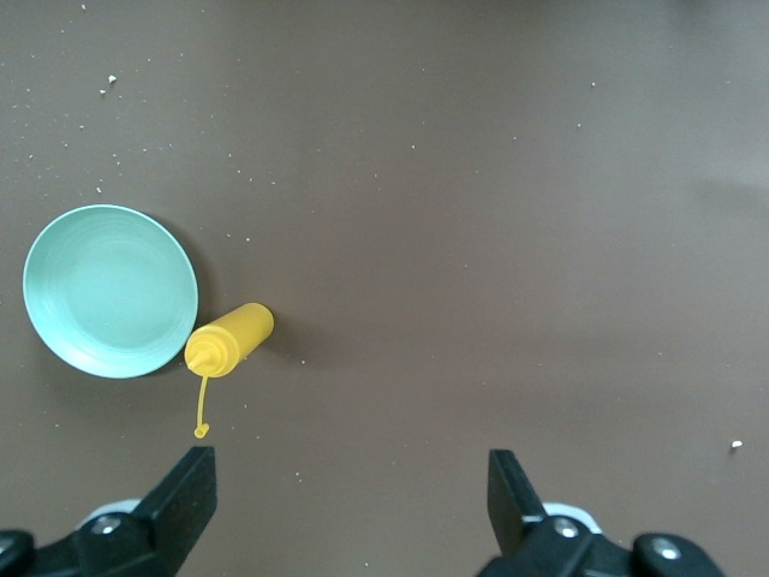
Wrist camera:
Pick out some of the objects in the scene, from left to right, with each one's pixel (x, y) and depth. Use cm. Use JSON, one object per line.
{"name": "turquoise plate", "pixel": [108, 290], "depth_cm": 54.2}
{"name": "yellow squeeze bottle", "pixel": [213, 350], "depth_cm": 40.0}

